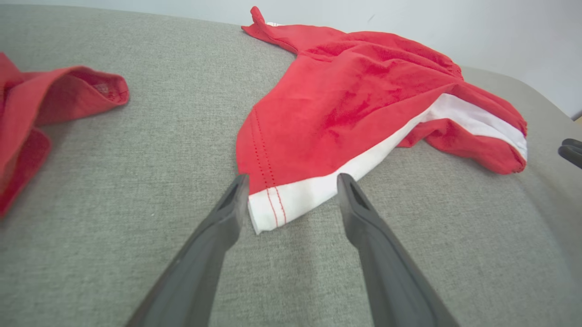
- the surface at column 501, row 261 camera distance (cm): 14.9
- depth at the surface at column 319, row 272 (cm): 11.7
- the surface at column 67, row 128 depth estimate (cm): 13.3
